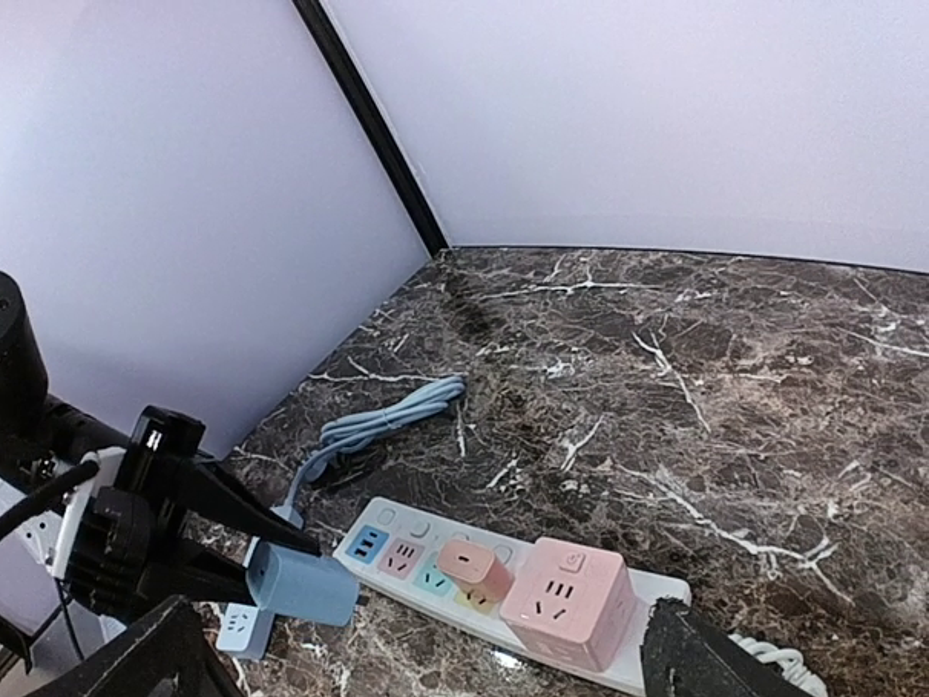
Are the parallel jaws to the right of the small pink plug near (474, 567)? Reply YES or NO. NO
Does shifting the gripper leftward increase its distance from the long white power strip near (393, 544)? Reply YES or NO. NO
